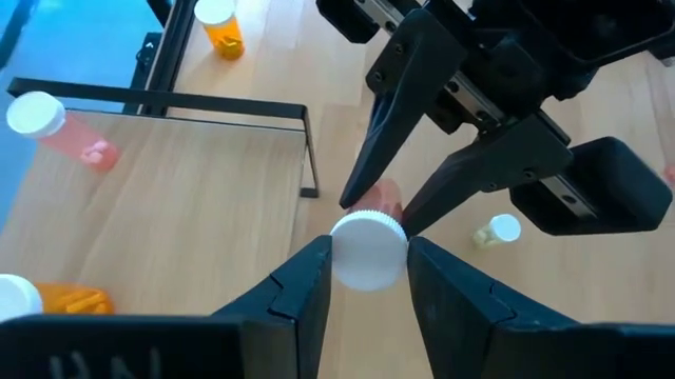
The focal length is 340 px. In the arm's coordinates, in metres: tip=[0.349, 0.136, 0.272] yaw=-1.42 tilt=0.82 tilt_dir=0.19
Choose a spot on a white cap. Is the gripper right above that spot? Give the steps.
White cap: pixel (368, 250)
Spot straight below the gripper: (372, 252)
Error right in the picture: about -0.001 m
Error up in the picture: about 0.001 m
Picture right, in the arm's axes = (cos(yaw), sin(yaw)) = (cos(-1.42), sin(-1.42)) = (0.150, -0.989)
Picture up, in the arm's axes = (-sin(yaw), cos(yaw)) = (0.989, 0.150)
Move = error right * picture right + error up * picture up = -0.001 * (0.150, -0.989) + 0.001 * (0.989, 0.150) = (0.001, 0.001) m
Goal = tip + move = (0.349, 0.136) + (0.001, 0.001) = (0.350, 0.137) m
Length of the move = sqrt(0.001^2 + 0.001^2) = 0.001 m
Lined up (within 0.02 m)? 0.001 < 0.02, so yes
